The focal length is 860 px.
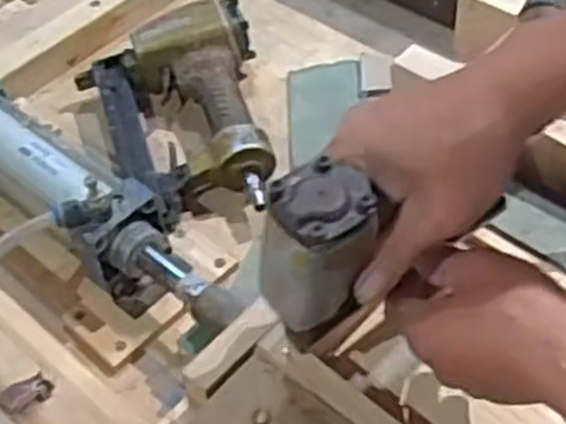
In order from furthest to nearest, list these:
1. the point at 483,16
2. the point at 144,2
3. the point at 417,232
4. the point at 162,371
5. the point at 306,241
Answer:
the point at 144,2 > the point at 483,16 > the point at 162,371 > the point at 417,232 > the point at 306,241

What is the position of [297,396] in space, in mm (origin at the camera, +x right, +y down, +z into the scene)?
(9, 108, 507)

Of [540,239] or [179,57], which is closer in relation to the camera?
[540,239]

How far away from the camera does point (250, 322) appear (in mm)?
540

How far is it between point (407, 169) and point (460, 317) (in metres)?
0.083

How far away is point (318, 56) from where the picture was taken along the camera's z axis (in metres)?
0.814

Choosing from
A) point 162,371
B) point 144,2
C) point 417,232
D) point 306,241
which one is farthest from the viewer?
point 144,2

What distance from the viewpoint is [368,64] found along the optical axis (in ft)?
2.615

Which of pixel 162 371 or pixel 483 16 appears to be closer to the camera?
pixel 162 371

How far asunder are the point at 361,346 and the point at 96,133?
0.339 metres

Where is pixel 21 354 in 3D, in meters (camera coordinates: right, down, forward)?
(-0.158, 0.086, 0.521)

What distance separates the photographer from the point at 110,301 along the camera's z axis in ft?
2.073

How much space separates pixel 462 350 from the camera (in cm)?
45.3

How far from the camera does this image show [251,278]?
0.662 m

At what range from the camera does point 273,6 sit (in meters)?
0.871

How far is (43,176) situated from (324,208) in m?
0.302

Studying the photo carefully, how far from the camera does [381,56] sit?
80.5 centimetres

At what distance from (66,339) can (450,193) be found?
0.324 metres

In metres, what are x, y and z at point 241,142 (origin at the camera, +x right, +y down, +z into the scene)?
(-0.033, -0.055, 0.682)

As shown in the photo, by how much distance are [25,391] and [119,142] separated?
273 millimetres

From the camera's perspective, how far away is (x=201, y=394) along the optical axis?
0.515 metres

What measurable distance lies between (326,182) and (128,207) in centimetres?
22.7

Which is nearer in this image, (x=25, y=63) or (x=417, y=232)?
(x=417, y=232)
